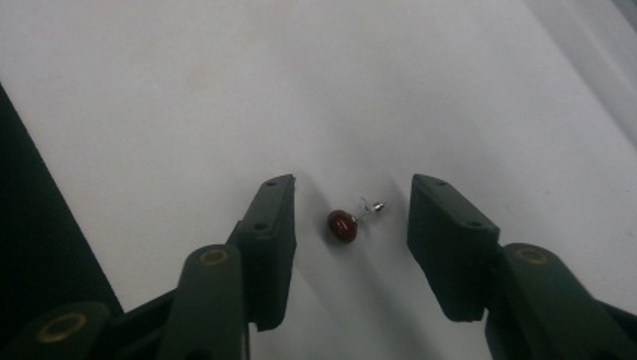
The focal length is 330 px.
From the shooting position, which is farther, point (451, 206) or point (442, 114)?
point (442, 114)

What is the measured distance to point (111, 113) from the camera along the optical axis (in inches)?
4.59

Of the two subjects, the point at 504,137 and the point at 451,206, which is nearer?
the point at 451,206

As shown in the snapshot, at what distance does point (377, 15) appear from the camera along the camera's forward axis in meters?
0.12

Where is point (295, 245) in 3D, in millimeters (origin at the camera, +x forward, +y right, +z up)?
(109, -8, -22)

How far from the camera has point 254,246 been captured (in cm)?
6.6

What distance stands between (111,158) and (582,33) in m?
0.17

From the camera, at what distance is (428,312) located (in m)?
0.11

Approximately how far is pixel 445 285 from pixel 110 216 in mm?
109

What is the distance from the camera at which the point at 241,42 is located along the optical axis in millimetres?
119

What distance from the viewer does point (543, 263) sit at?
0.06 m

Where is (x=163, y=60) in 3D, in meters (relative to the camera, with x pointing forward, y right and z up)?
(0.118, -0.057, 0.043)

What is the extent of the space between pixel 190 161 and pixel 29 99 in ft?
0.21

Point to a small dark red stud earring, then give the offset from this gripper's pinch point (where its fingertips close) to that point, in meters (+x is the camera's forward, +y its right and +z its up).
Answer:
(343,224), offset (-0.006, -0.001, -0.008)

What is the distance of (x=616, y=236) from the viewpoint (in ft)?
0.36

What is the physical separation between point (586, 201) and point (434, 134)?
57 mm

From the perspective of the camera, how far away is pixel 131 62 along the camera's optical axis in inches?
4.67
